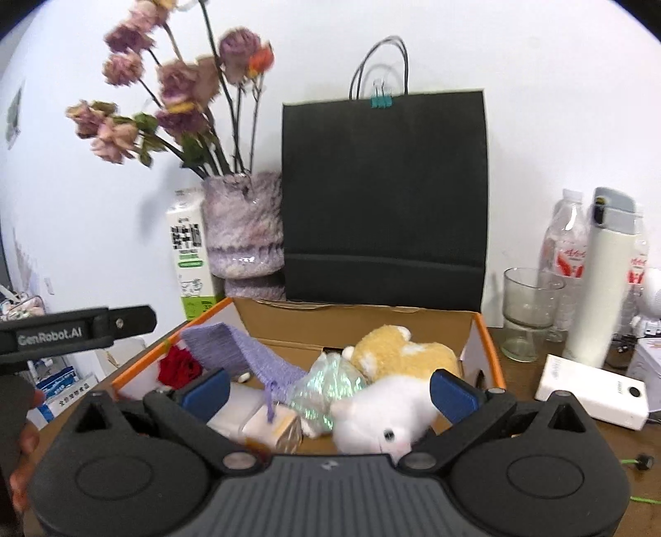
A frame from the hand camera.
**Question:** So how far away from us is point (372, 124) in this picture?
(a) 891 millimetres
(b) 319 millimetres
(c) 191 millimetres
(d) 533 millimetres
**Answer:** (b) 319 millimetres

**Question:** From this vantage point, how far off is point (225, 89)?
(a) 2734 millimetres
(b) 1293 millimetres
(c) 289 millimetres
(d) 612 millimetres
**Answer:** (c) 289 millimetres

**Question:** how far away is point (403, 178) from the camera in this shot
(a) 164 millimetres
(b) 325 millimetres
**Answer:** (b) 325 millimetres

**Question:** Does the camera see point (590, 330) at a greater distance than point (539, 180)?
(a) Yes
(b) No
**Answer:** (b) No

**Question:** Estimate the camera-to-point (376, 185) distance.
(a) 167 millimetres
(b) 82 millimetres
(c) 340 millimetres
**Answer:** (c) 340 millimetres

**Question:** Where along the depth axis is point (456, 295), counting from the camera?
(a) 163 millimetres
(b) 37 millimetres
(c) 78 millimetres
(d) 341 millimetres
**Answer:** (d) 341 millimetres

